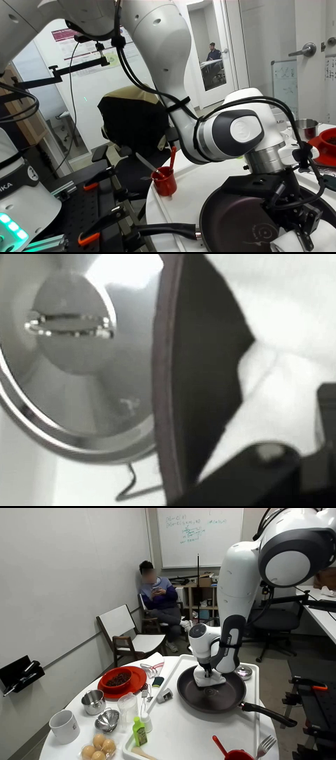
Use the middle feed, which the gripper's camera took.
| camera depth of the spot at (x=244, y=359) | 19 cm. |
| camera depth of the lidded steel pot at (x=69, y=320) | 23 cm. |
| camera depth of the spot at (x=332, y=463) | 12 cm. |
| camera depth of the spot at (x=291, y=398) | 17 cm. |
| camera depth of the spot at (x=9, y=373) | 25 cm. |
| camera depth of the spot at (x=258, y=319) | 17 cm. |
